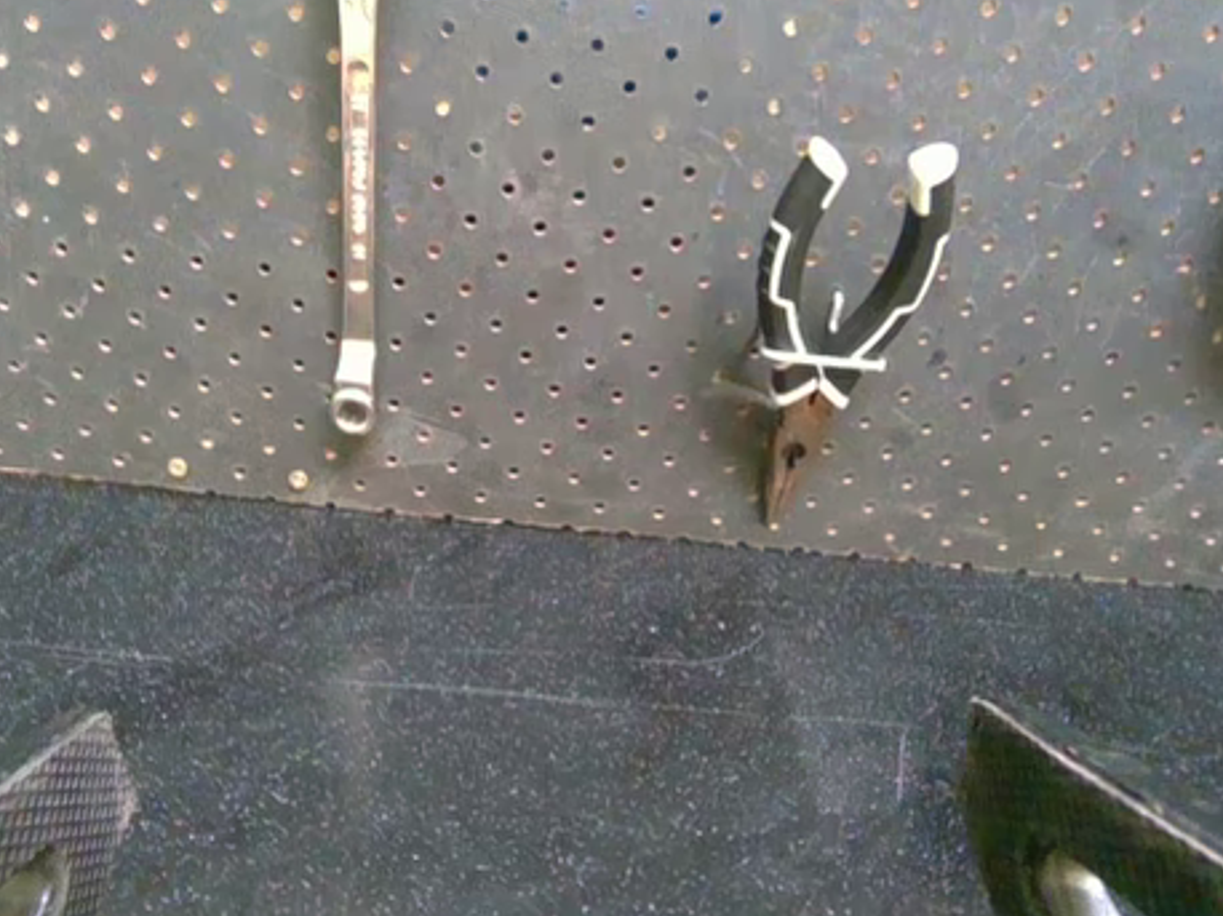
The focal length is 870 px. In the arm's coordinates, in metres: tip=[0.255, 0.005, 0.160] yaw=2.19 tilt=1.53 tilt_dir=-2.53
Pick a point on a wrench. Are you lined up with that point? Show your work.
Wrench: at (353, 198)
Where the gripper would land if lowered vertically: below the picture
Offset right in the picture ≈ -0.075 m
Offset up in the picture ≈ 0.243 m
Picture right, in the arm's axes = (cos(yaw), sin(yaw)) = (cos(2.19), sin(2.19)) = (-0.580, 0.814)
Picture up, in the arm's axes = (-sin(yaw), cos(yaw)) = (-0.814, -0.580)
Move = offset right · picture right + offset up · picture up = -0.075 · (-0.580, 0.814) + 0.243 · (-0.814, -0.580) = (-0.154, -0.202) m
Target = tip + move = (0.255, 0.005) + (-0.154, -0.202) = (0.101, -0.197) m
Distance to move = √((-0.154)² + (-0.202)²) = 0.254 m
Lined up (within 0.02 m)? 0.254 ≥ 0.02, so no
